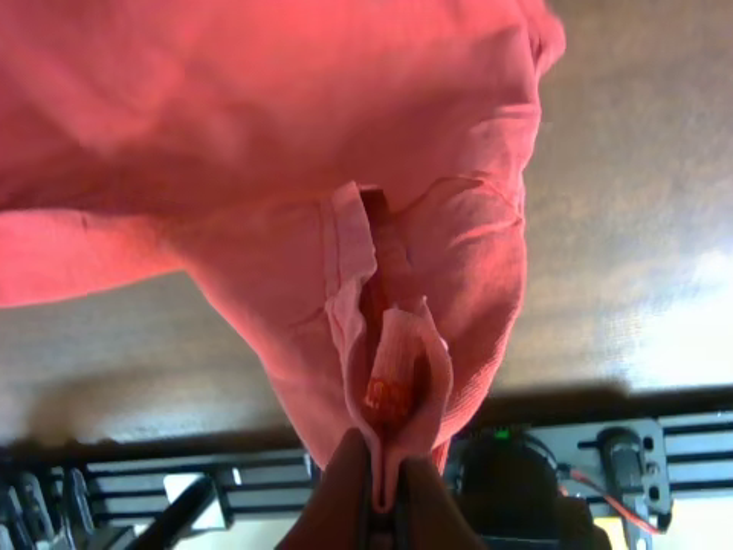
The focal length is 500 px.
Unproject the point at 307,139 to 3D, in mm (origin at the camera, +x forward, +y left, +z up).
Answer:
(354, 41, 96)

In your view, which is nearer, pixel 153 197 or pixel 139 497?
pixel 153 197

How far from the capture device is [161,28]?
1.193ft

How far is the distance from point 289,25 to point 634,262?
0.282m

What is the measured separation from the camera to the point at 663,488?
0.310 meters

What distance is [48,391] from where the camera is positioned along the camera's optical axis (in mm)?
451

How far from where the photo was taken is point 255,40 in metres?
0.349

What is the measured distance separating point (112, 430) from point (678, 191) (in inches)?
19.01

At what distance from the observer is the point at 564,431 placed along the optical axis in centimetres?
32.2

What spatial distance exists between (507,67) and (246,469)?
1.174 feet

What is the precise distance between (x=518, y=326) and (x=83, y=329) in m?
0.359

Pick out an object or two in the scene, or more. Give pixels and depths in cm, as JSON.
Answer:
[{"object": "black metal rail", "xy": [720, 445], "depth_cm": 32.0}]

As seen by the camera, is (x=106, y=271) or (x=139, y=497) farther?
(x=139, y=497)

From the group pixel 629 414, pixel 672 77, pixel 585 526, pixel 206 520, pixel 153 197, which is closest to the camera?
pixel 585 526

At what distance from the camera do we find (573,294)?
332 millimetres

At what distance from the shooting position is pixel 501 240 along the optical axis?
0.299 m

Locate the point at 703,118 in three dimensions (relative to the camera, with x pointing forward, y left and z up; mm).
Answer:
(294, -206, 96)

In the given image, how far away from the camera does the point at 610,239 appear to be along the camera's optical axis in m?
0.320
